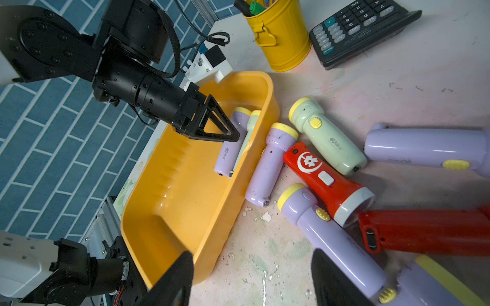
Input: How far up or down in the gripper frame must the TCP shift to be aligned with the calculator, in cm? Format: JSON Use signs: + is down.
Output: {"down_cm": -14.7}
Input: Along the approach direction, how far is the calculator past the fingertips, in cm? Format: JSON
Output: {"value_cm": 27.0}
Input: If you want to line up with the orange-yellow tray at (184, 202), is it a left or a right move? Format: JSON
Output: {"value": "left"}
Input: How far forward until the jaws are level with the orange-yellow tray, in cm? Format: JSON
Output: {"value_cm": 23.4}
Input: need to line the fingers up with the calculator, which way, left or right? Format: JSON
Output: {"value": "right"}
